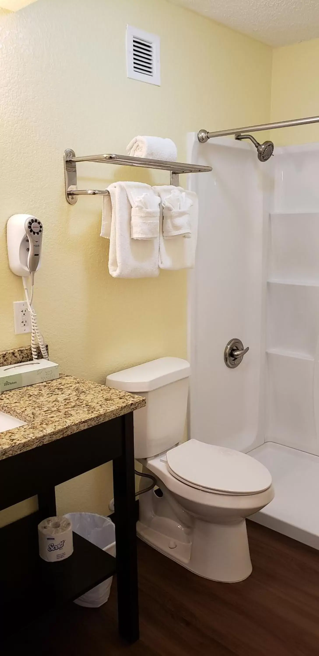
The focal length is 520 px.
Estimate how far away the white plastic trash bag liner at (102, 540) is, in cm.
201.6
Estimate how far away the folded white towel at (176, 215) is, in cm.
202.1
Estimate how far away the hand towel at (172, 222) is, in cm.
211.3
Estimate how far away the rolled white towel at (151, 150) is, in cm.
197.2
